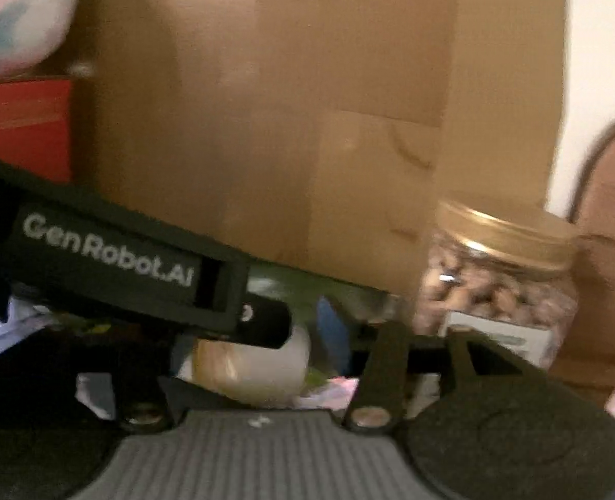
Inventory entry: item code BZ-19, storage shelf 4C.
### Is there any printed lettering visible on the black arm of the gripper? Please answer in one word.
Yes

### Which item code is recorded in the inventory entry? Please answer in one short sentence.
The recorded item code is BZ-19.

### how far is point [85, 46] from the red gift box located at [11, 125] in real life
In inches, please.
5 inches

### Please tell me the depth of point [265, 79] as seen from the camera. In inches, please.
11 inches

### Which is at a greater distance from the camera, the red gift box located at [11, 125] or point [85, 46]?
point [85, 46]

### Is distance camera to the point located at [11, 12] smaller than 4 inches?
no

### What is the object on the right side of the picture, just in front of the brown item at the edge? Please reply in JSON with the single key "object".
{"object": "jar"}

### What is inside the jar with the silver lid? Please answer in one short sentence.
The jar's lid is gold rather than silver, and the jar holds brown, nut-like pieces.

